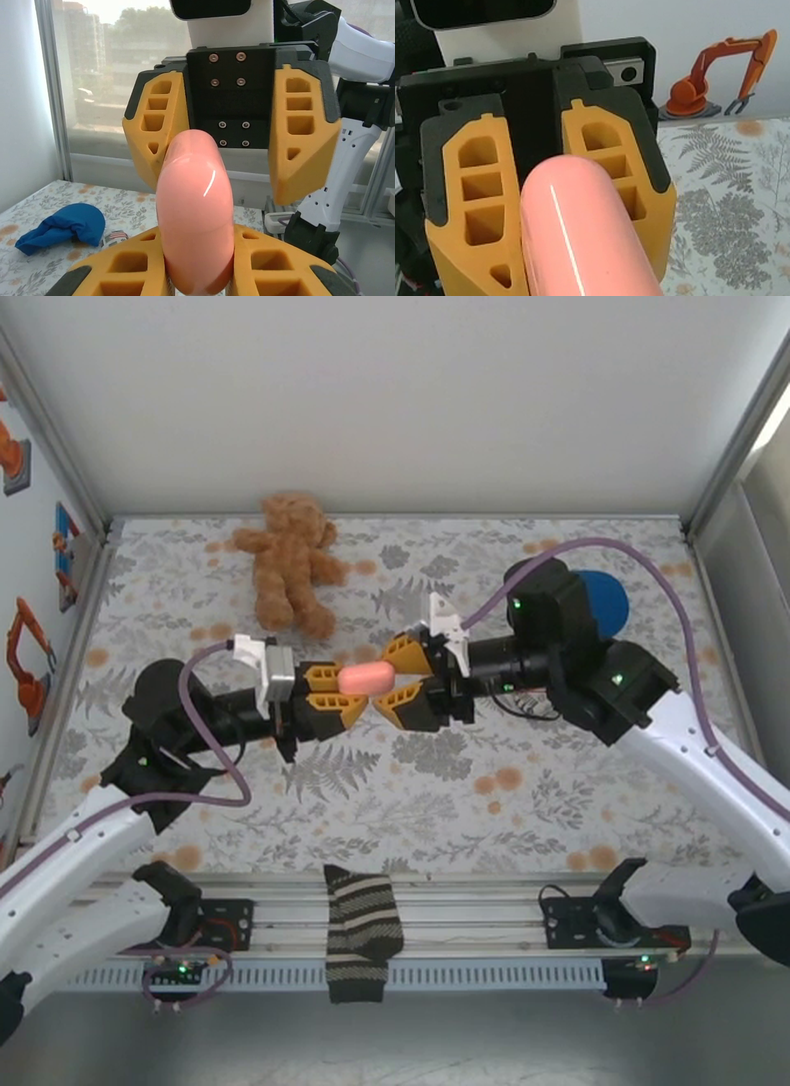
Question: Please compute the straight-line distance between the case at <598, 295> and the surface at <455, 17>.
Answer: around 9 centimetres

Question: Please compute the straight-line distance between the surface at <615, 200> and the surface at <633, 159>.
Answer: around 4 centimetres

Question: Please compute the straight-line distance between the surface at <628, 223> and the surface at <563, 77>.
Answer: around 7 centimetres

Question: Please compute the straight-line distance between the surface at <721, 164> and the surface at <640, 50>.
Answer: around 52 centimetres

Question: What is the distance between the camera and the case at <598, 295>?
Answer: around 8 centimetres

